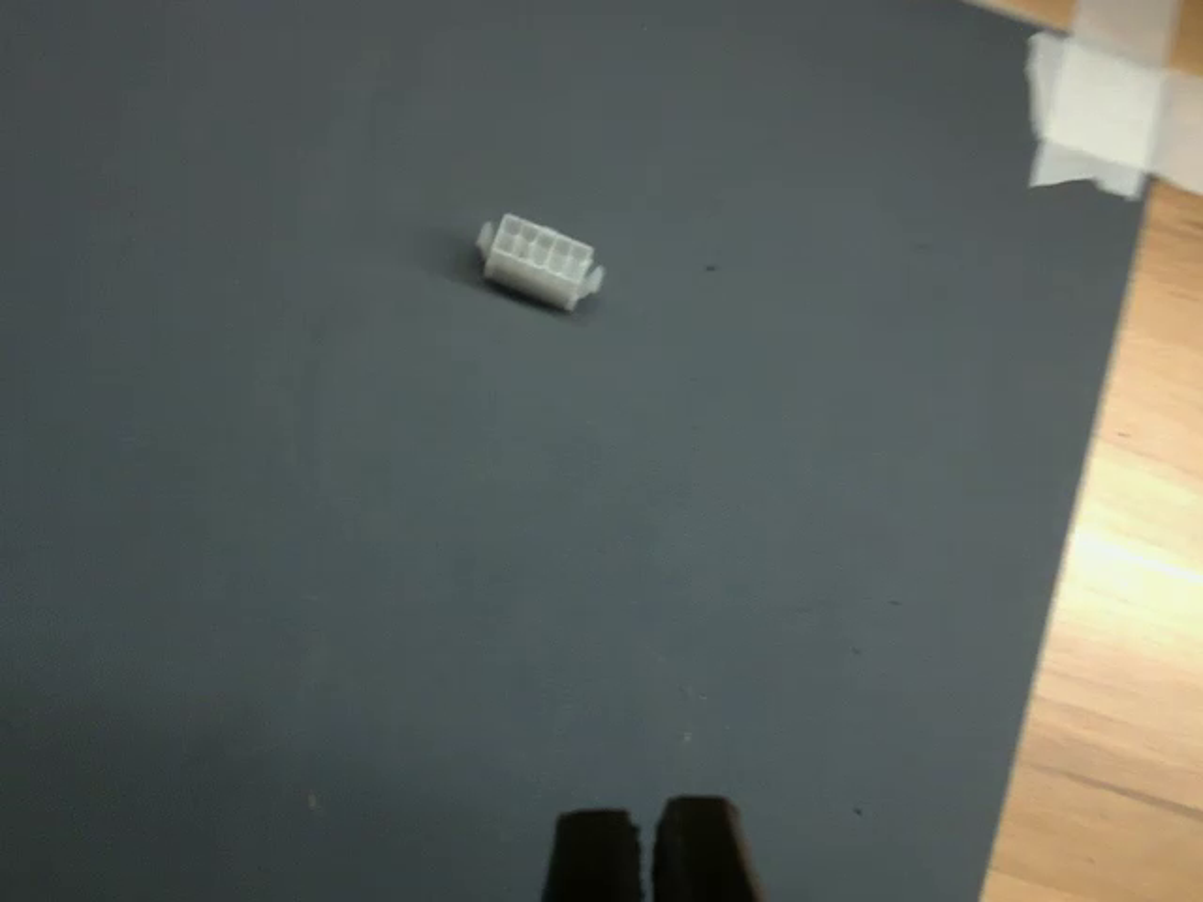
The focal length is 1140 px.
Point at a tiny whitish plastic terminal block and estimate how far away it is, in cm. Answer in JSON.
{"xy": [536, 262], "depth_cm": 27.4}
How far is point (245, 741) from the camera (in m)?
0.273
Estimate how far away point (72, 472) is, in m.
0.274
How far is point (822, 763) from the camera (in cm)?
29.0
